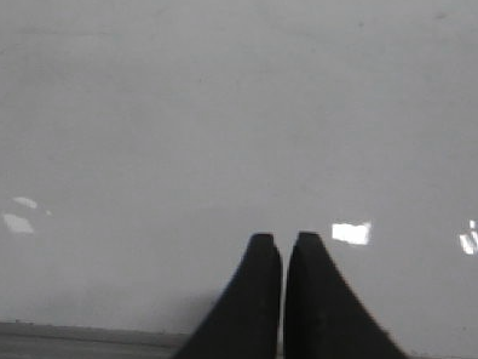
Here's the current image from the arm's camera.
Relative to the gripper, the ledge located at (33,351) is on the left.
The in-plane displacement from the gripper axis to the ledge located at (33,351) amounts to 6.5cm left and 4.2cm down.
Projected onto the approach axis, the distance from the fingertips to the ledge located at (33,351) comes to 2.7cm.
